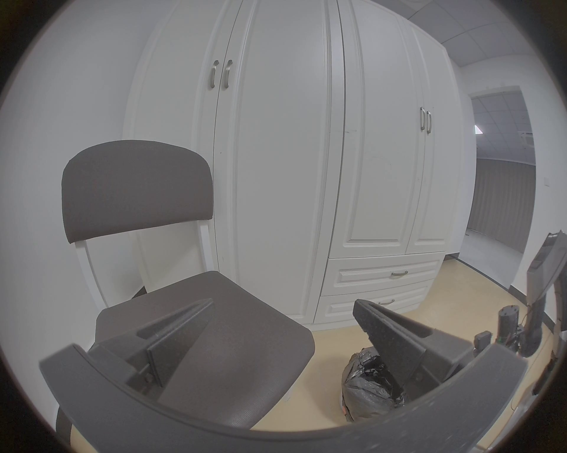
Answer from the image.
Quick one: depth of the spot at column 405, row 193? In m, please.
0.501 m
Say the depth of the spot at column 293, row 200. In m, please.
0.475 m
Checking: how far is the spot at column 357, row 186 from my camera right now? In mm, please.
478 mm
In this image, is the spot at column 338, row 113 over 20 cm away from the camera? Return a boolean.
true
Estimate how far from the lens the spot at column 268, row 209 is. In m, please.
0.477 m
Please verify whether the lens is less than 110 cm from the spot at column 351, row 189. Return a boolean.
true
